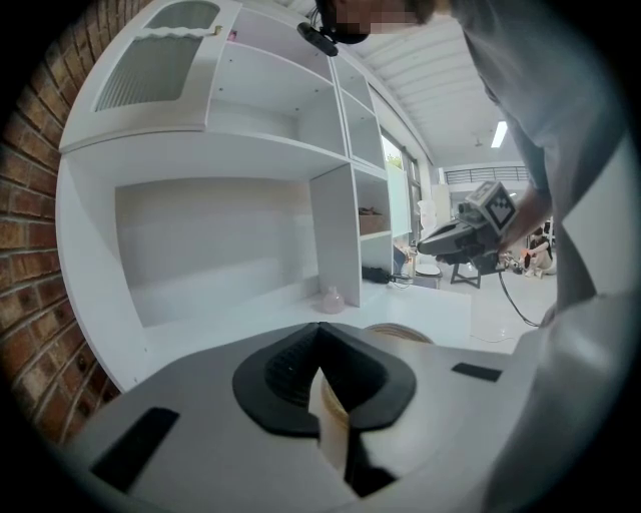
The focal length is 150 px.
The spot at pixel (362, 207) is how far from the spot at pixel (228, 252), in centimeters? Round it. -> 61
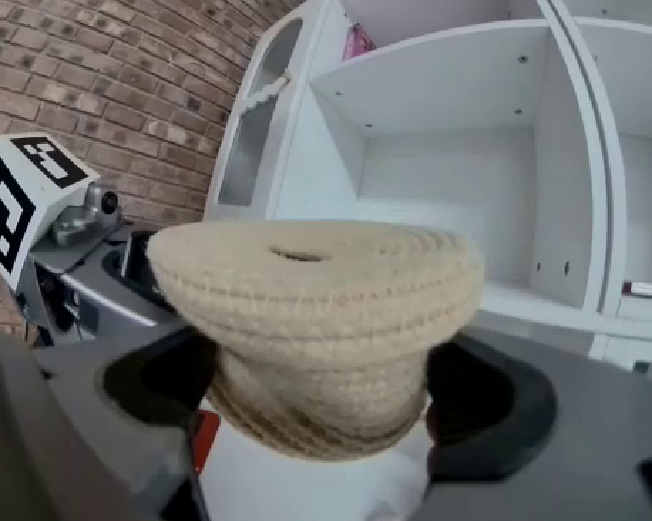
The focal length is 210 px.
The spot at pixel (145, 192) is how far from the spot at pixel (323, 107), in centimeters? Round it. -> 53
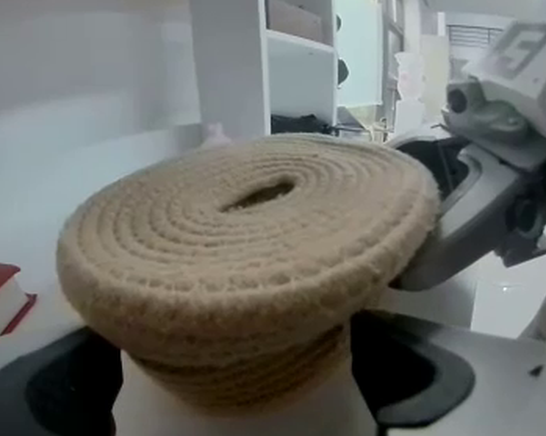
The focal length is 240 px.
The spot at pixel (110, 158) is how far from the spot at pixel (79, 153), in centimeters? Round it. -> 7
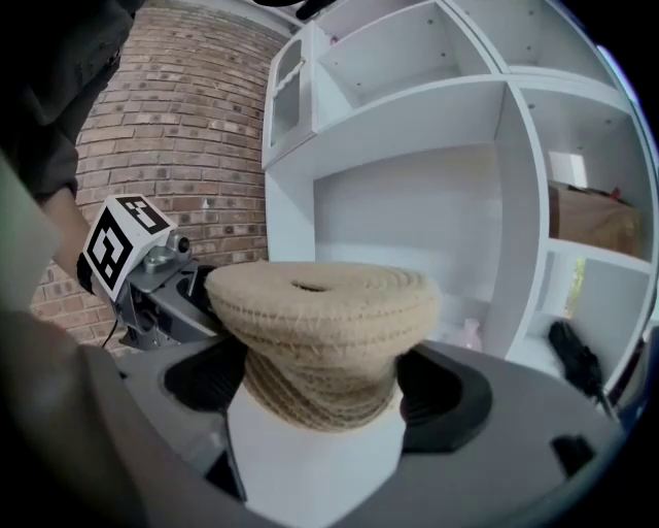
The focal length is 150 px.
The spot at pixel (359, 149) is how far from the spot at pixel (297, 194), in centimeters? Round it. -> 32
